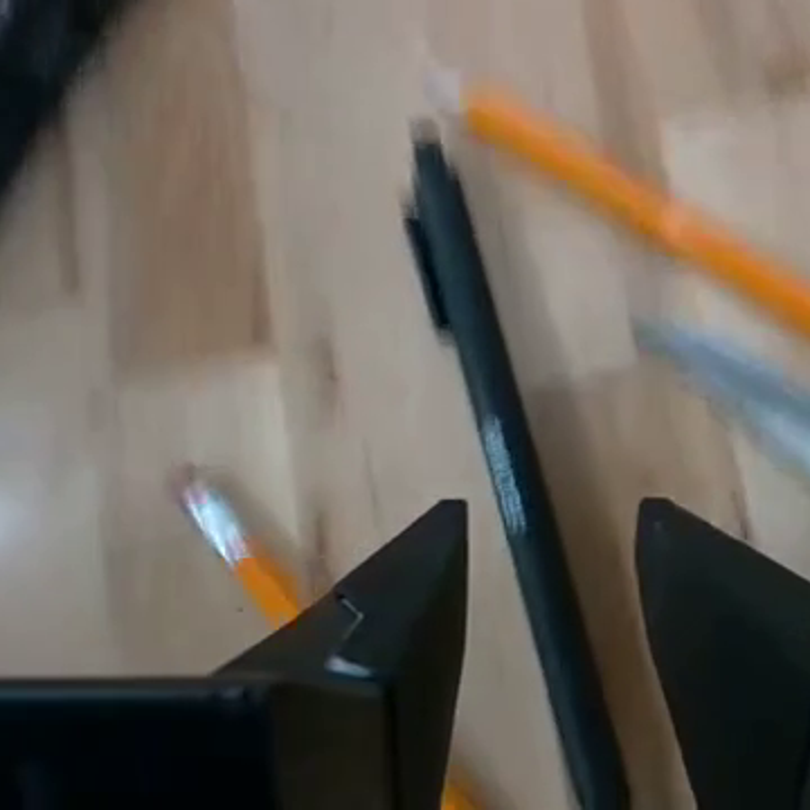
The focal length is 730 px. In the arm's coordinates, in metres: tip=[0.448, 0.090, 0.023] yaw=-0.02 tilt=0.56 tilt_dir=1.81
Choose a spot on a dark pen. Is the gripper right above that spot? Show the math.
Dark pen: at (507, 487)
Where the gripper would land: (579, 542)
Offset right in the image ≈ -0.013 m
Offset up in the image ≈ 0.011 m
Image right, in the arm's axes = (cos(yaw), sin(yaw)) = (cos(-0.02), sin(-0.02)) = (1.000, -0.020)
Image up, in the arm's axes = (-sin(yaw), cos(yaw)) = (0.020, 1.000)
Move = offset right · image right + offset up · image up = -0.013 · (1.000, -0.020) + 0.011 · (0.020, 1.000) = (-0.013, 0.011) m
Target = tip + move = (0.448, 0.090) + (-0.013, 0.011) = (0.435, 0.101) m
Length of the move = √((-0.013)² + 0.011²) = 0.017 m
Lined up (within 0.02 m)? 0.017 < 0.02, so yes
